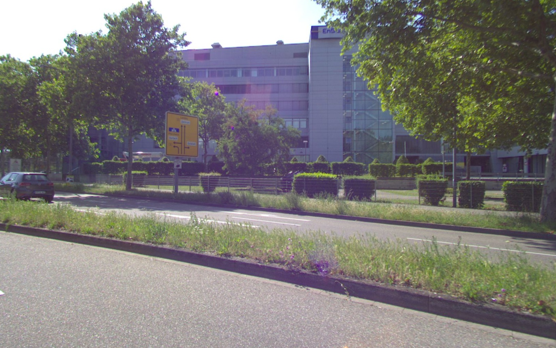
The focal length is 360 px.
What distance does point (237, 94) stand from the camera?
7757 cm

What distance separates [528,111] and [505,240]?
437 inches

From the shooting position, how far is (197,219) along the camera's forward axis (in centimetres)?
1186

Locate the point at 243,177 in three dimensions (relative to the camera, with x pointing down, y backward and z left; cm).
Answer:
(47, -4632, 447)

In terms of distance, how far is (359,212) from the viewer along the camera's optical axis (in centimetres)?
1377

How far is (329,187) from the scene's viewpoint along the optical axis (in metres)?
24.7

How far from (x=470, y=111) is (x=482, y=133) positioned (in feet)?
4.91

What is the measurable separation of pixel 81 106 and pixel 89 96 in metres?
1.44

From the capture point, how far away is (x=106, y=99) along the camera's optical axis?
2330cm

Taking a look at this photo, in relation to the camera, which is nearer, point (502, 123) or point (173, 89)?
point (502, 123)

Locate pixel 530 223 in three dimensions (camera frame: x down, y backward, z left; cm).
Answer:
(145, -1188, -769)

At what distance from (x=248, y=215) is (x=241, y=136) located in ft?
83.7

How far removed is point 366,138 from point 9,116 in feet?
200

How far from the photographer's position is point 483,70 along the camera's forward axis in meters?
13.5

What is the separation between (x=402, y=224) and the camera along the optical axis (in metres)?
12.3

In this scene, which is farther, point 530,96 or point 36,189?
point 530,96

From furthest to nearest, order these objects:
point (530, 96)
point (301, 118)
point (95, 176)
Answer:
point (301, 118)
point (95, 176)
point (530, 96)

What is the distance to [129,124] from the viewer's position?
26022mm

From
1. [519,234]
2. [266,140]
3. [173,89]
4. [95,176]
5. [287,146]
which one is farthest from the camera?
[95,176]

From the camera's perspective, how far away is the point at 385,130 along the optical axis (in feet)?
245

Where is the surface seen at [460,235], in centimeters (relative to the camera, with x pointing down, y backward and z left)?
(160, -1037, -492)

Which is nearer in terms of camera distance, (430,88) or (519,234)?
(519,234)

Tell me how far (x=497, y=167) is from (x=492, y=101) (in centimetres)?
6719
